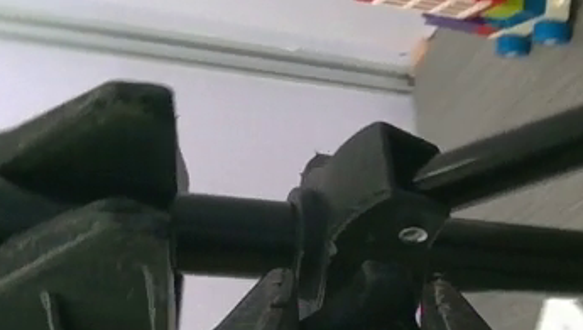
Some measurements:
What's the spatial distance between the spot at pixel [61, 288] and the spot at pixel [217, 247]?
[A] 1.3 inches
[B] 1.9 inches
[A]
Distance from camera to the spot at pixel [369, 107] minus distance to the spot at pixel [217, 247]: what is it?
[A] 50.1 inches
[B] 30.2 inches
[B]
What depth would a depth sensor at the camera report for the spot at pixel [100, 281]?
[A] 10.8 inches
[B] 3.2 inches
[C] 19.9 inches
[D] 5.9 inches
[D]
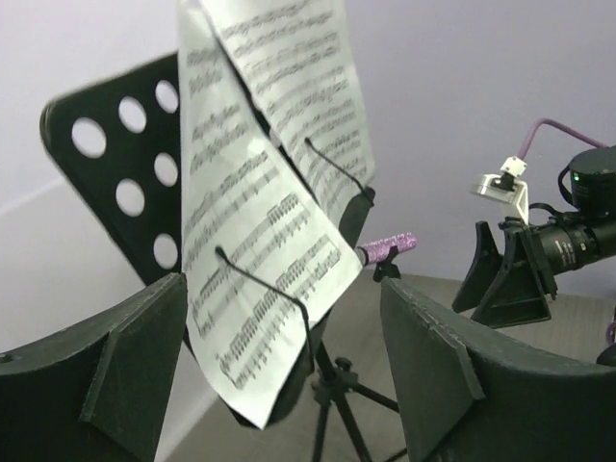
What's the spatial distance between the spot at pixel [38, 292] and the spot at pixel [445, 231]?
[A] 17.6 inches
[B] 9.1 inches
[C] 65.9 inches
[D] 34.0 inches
[D]
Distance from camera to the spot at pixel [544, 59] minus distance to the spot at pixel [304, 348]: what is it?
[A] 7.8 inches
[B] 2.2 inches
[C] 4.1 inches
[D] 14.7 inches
[D]
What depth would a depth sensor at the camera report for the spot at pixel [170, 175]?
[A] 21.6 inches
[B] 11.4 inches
[B]
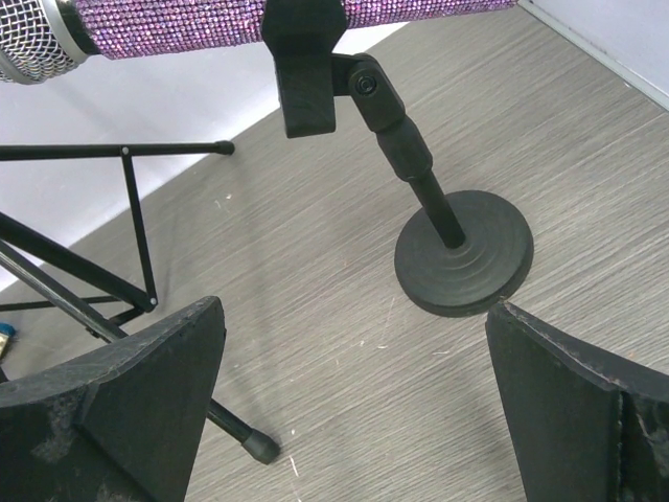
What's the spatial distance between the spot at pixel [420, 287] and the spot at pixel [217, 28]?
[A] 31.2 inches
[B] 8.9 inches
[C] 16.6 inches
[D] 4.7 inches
[B]
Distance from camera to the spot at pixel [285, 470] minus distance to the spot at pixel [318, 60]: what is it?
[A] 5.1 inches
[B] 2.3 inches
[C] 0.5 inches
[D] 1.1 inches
[A]
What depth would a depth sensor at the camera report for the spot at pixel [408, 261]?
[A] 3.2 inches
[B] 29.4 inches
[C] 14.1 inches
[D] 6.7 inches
[C]
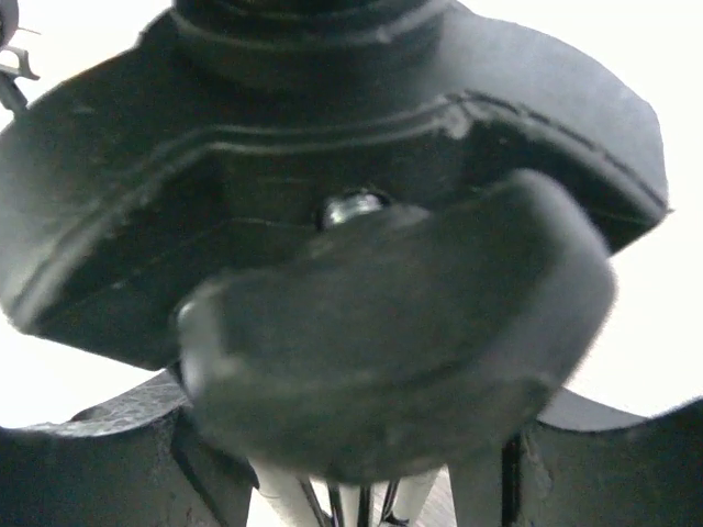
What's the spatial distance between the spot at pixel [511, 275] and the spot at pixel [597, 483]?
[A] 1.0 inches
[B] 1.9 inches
[A]
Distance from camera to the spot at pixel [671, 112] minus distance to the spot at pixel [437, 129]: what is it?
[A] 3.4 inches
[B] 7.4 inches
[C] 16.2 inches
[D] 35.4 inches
[C]
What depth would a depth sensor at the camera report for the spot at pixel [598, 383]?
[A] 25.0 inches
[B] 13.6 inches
[B]
